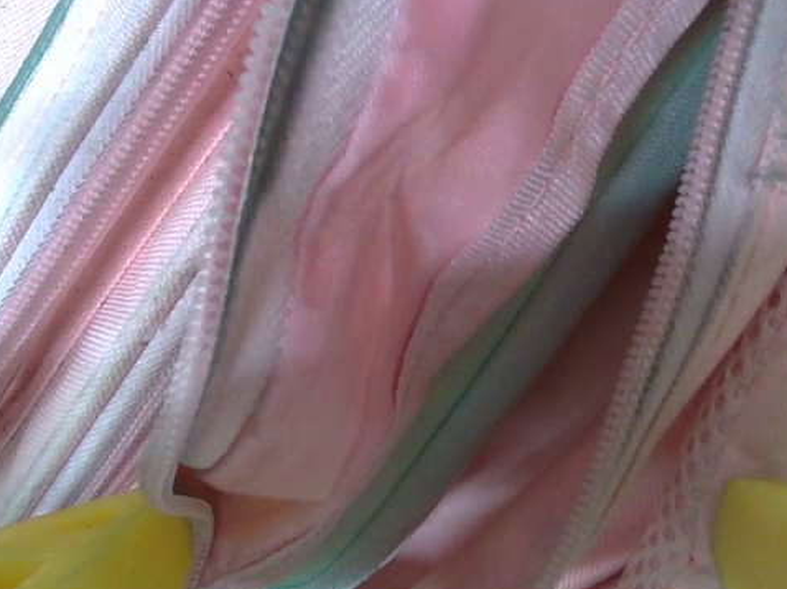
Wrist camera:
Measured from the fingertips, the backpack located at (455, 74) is 6 centimeters away.
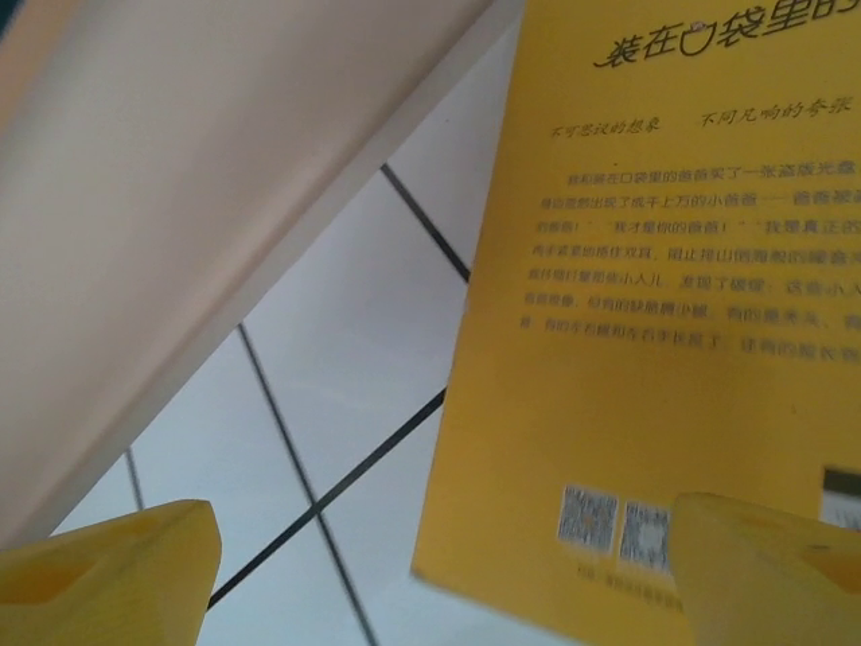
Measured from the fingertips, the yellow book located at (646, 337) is 8 centimeters away.
